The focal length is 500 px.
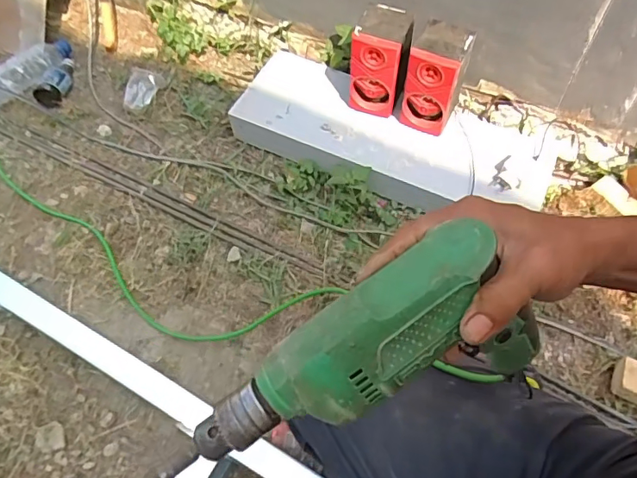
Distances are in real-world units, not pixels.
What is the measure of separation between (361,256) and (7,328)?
1.873 ft

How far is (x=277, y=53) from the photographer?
1056 mm

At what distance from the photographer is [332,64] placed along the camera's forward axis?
40.13 inches

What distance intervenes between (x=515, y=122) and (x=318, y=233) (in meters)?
0.449

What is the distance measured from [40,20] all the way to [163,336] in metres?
0.803

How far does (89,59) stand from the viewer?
115.7 cm

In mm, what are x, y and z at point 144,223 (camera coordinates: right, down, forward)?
(-309, -29, 936)

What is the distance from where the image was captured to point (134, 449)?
0.763 metres

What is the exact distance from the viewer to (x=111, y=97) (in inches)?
43.36

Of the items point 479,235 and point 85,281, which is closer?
point 479,235

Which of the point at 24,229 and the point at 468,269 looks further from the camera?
the point at 24,229

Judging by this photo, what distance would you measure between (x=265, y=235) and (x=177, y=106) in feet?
1.236

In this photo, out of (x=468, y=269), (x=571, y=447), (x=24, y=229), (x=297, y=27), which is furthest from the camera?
(x=297, y=27)

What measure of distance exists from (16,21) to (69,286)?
66.7 cm

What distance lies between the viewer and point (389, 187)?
90.5 centimetres

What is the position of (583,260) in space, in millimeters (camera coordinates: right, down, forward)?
(172, 14, 313)

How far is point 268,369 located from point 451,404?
257 millimetres

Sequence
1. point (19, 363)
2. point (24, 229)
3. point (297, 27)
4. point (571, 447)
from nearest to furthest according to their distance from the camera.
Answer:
point (571, 447) → point (19, 363) → point (24, 229) → point (297, 27)

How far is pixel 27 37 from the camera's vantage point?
1.146 m

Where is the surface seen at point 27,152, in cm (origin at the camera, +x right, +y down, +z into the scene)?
(-56.0, -17.1, 102.3)

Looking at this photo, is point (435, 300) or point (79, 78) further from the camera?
point (79, 78)

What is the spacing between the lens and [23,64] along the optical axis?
3.600 ft

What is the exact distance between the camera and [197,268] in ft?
2.883
